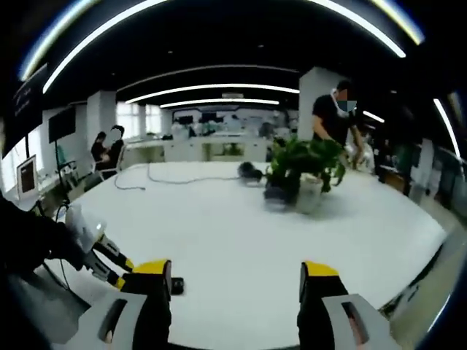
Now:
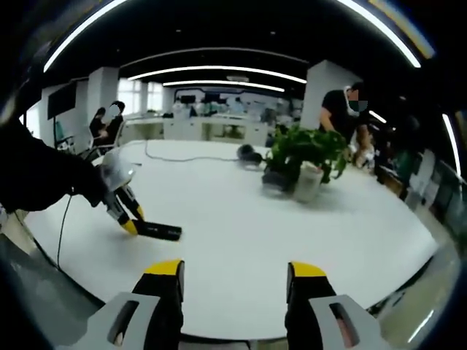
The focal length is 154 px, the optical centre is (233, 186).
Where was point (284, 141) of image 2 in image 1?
[282, 155]
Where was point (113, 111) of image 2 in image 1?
[113, 135]
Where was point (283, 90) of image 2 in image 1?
[278, 103]
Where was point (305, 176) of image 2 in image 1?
[305, 187]
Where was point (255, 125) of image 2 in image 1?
[253, 141]
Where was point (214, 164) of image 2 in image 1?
[216, 184]
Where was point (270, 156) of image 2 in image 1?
[270, 171]
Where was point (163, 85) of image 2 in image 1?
[160, 107]
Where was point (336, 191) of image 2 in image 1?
[337, 197]
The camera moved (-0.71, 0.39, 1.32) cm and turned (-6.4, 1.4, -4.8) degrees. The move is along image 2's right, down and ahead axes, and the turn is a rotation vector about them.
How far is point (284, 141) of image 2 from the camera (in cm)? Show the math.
Same point in image 1: (282, 155)
Lens distortion: small
Without the rotation = (282, 155) rotated by (6.4, -1.4, 4.8) degrees = (282, 141)
Disparity in x = 282 − 284 = -2 px, too small to triangulate
Estimated depth ≈ 56.2 cm
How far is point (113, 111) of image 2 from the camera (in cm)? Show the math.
Same point in image 1: (113, 135)
Lens distortion: too large to triangulate
Estimated depth ≈ 154.8 cm
